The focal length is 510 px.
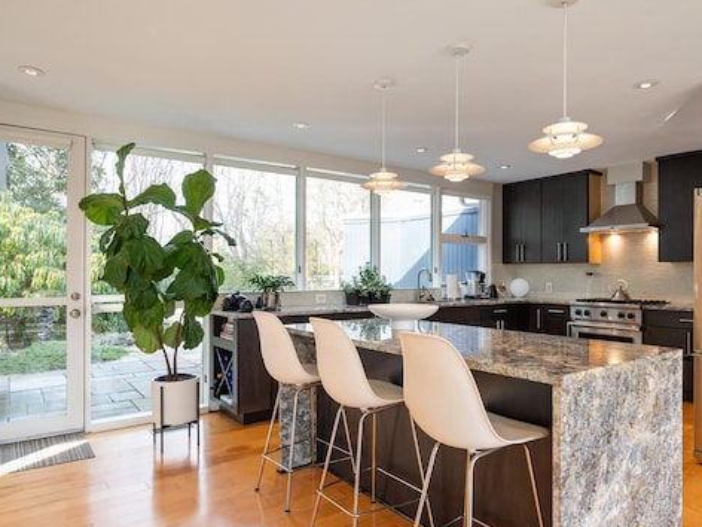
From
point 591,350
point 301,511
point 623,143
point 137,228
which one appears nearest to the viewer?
point 591,350

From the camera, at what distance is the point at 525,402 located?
6.62 ft

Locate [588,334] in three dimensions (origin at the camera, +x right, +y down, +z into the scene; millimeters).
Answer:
(2677, 800, 5666)

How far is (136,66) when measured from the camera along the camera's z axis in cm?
312

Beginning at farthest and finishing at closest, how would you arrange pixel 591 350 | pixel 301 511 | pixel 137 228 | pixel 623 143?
1. pixel 623 143
2. pixel 137 228
3. pixel 301 511
4. pixel 591 350

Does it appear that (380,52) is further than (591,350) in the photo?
Yes

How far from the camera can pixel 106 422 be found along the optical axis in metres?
4.11

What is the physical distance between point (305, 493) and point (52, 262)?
2.64 m

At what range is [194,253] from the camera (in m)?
3.71

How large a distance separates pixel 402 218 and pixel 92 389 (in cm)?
378

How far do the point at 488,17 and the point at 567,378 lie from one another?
5.81 ft

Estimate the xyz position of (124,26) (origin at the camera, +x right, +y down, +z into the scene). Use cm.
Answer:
(-113, -118, 261)

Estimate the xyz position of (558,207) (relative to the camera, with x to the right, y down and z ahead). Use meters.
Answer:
(2.61, -0.69, 6.38)

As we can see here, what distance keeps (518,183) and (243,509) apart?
5613 millimetres

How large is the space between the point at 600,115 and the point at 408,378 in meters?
3.14

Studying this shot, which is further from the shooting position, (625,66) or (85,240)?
(85,240)

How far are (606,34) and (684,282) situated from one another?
12.9ft

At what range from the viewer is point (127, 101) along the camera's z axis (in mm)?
3785

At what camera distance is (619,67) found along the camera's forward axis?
3060 mm

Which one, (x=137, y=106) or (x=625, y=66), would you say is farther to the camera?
(x=137, y=106)

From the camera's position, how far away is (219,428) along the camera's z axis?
414 cm

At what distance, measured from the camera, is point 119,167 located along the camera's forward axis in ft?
11.8

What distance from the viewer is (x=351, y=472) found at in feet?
9.75
